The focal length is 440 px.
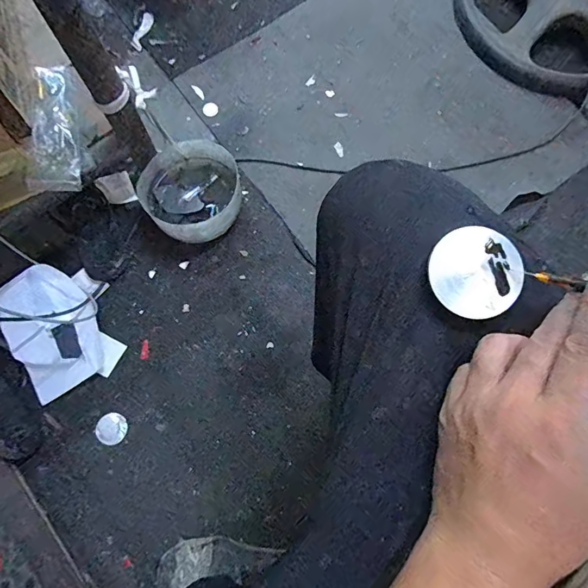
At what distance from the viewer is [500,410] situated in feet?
0.747

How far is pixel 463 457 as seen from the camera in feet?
0.790

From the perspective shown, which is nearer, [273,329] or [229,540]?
[229,540]

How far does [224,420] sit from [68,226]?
0.420 meters

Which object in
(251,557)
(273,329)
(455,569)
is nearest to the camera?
(455,569)

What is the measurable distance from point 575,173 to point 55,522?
1.052 metres

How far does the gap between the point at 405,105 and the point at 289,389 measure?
578mm

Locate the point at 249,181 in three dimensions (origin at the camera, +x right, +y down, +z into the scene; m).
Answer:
(-0.081, -0.203, 0.788)

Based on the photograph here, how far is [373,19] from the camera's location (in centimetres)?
87.6

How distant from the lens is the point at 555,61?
2.696 ft

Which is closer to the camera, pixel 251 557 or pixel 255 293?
pixel 251 557

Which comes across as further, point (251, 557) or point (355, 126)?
point (355, 126)

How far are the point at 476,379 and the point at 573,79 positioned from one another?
0.847 meters

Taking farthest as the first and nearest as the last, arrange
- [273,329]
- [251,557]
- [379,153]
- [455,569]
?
1. [379,153]
2. [273,329]
3. [251,557]
4. [455,569]

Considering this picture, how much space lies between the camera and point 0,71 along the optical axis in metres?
0.586

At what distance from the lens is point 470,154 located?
819 millimetres

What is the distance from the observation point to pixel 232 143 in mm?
809

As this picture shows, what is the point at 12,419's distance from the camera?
66.2 centimetres

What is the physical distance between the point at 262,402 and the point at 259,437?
53 millimetres

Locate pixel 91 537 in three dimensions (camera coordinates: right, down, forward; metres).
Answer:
(-0.300, 0.361, 0.646)

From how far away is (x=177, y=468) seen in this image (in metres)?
0.677

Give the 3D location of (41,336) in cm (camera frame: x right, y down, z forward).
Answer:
(-39.9, 6.7, 69.0)

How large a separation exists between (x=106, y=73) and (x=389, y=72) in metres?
0.553
